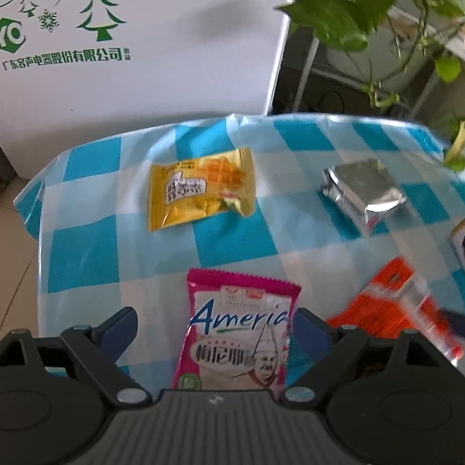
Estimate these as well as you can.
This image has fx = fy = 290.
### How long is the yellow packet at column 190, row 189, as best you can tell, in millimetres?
around 83 mm

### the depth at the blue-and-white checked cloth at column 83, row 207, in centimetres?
around 21.6 cm

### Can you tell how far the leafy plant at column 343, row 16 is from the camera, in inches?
around 5.6 in

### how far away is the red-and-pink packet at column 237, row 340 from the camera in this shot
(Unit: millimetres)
around 152 mm

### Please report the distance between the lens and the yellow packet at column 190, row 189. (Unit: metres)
around 0.208 m

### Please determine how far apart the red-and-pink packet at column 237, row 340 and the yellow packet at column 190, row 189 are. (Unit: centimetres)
around 11.3 cm

